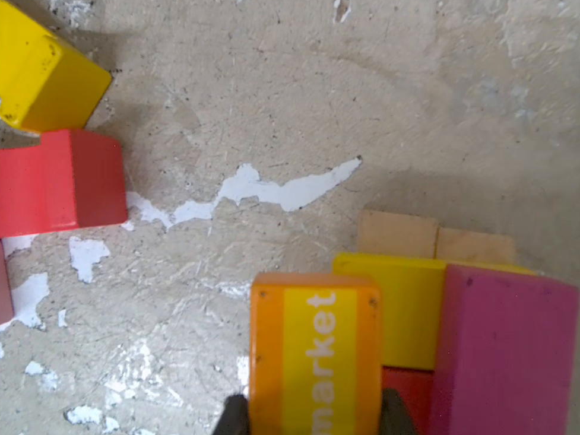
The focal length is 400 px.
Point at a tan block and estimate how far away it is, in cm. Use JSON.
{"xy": [390, 233], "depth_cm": 13.0}
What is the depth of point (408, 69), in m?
0.145
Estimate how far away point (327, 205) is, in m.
0.146
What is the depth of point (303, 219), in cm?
14.6
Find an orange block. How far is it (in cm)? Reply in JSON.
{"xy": [314, 315], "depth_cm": 8.4}
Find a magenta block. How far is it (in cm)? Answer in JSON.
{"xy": [509, 317], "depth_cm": 9.8}
